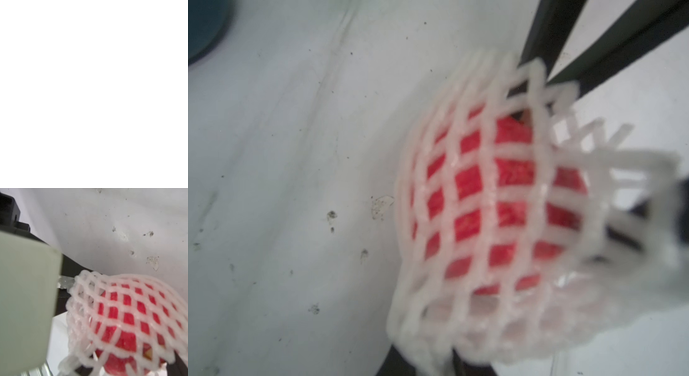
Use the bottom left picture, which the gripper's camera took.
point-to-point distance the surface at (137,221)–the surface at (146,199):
1.9 cm
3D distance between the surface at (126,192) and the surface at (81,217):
5.7 cm
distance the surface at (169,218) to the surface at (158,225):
1.0 cm
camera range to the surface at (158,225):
12.5 cm
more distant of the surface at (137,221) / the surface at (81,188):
the surface at (81,188)
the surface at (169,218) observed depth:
11.9 cm
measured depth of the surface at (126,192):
14.3 cm
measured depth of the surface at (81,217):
17.8 cm
